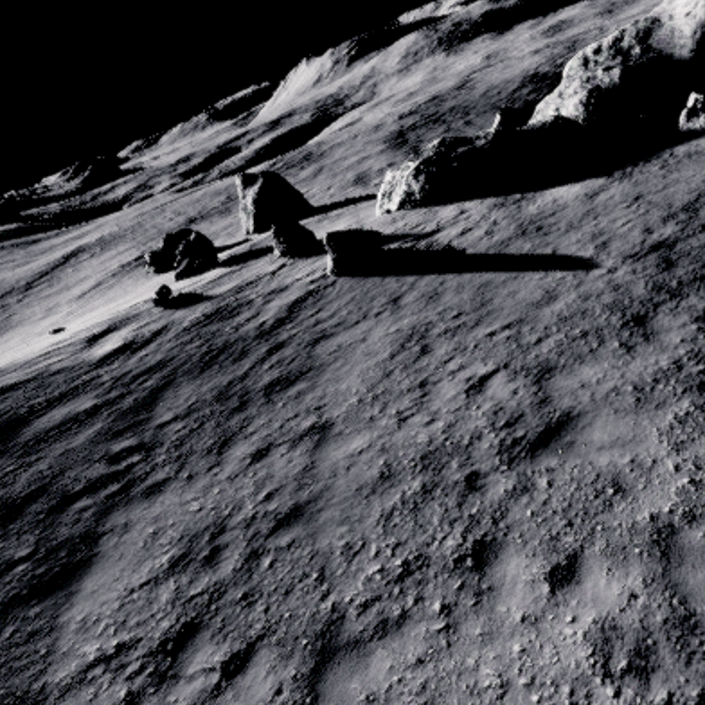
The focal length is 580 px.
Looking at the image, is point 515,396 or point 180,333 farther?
point 180,333

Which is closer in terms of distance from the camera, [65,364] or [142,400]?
[142,400]

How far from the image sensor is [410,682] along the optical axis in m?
6.25

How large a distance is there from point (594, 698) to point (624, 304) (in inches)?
301

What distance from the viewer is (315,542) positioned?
8.44 m

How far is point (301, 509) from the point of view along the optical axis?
29.9 feet

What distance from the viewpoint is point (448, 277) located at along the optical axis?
14.8 m

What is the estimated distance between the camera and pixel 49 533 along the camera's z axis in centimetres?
1055

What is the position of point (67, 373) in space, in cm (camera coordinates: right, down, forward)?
(-867, 63, 1763)

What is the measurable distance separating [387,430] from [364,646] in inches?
156

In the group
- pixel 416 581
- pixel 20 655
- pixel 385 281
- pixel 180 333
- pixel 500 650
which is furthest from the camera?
pixel 180 333

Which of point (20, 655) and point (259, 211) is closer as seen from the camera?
point (20, 655)

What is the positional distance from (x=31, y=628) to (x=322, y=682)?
5.00 meters

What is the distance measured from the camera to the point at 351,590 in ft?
24.6

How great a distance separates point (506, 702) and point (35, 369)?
1736 cm

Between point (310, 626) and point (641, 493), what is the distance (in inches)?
179

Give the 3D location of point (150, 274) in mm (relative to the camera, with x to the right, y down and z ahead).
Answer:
(-16904, -6551, 48360)

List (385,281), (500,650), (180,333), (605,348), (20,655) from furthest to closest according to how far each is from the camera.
(180,333) → (385,281) → (605,348) → (20,655) → (500,650)

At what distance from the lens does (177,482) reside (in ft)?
35.5

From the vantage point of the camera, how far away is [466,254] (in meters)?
15.8

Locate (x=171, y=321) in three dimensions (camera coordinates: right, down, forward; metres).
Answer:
(-5.89, -1.03, 18.86)

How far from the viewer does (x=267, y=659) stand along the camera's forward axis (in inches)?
278

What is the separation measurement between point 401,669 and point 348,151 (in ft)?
219
